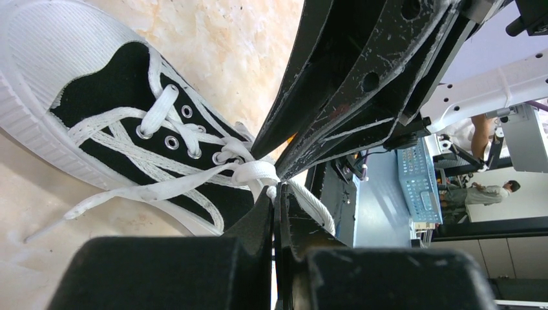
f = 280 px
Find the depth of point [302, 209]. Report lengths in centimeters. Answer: 11
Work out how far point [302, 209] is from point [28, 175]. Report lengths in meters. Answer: 0.14
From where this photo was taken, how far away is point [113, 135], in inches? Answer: 5
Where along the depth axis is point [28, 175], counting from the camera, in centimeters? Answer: 14
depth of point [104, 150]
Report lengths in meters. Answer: 0.14
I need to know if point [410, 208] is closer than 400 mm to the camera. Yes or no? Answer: no
